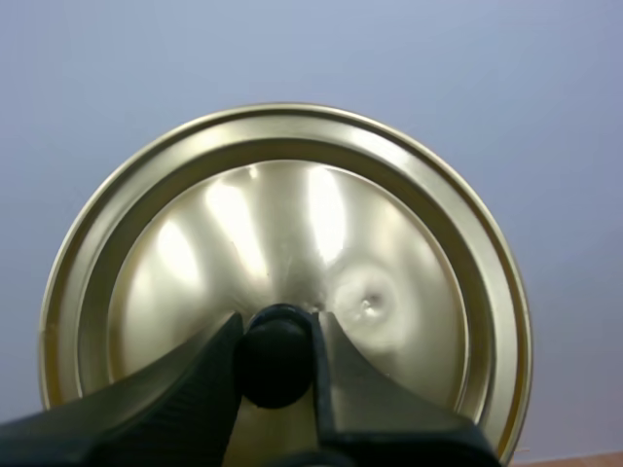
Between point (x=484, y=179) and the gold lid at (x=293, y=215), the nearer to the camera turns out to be the gold lid at (x=293, y=215).
